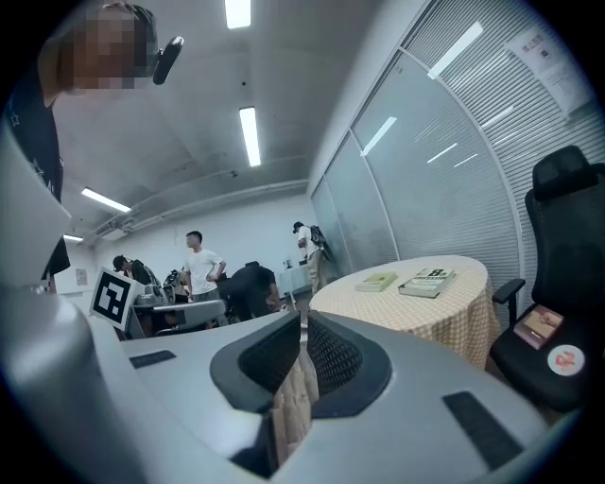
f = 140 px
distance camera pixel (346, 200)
Roughly 82.7 in.
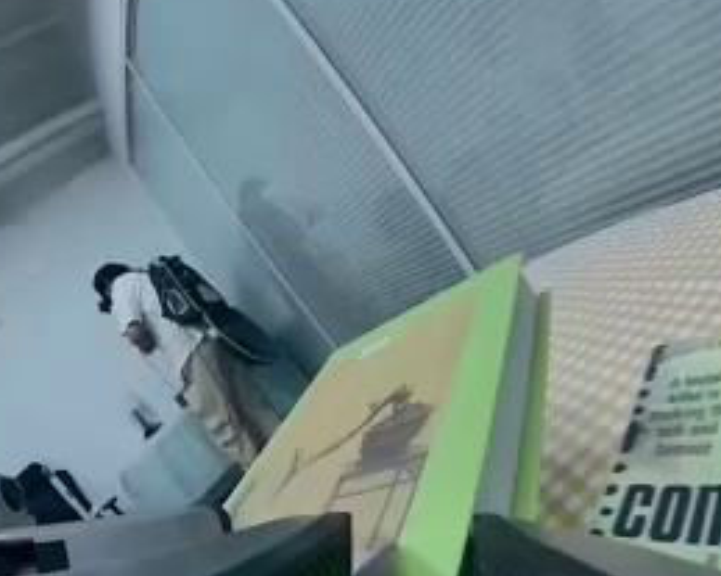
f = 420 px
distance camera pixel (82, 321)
Roughly 104.3 in.
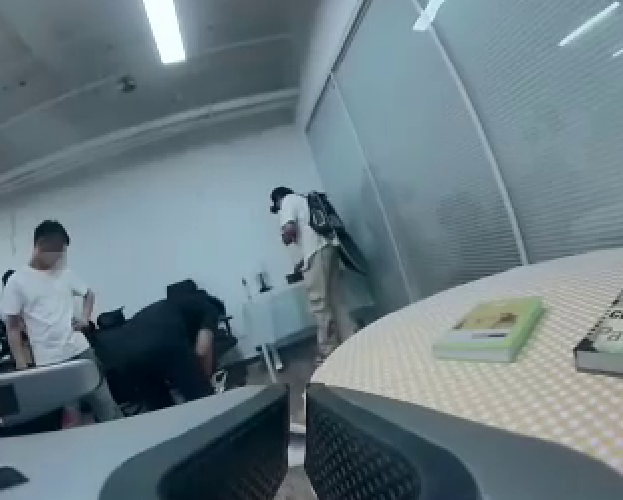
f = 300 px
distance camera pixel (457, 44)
Roughly 43.0 in.
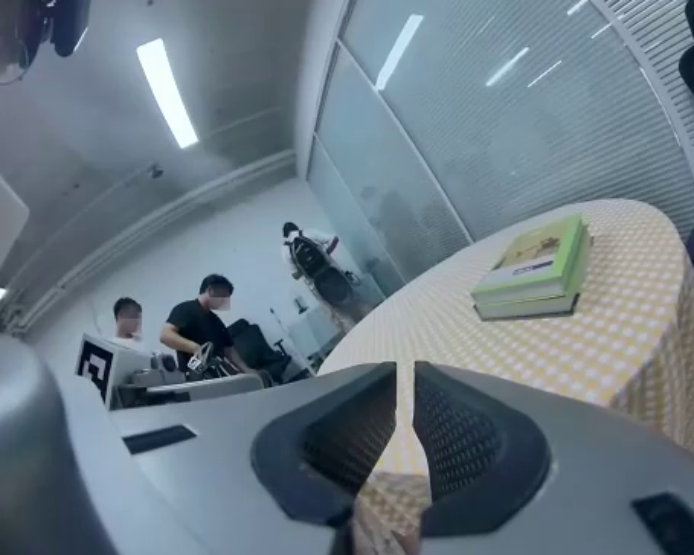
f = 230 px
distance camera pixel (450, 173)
Roughly 41.7 in.
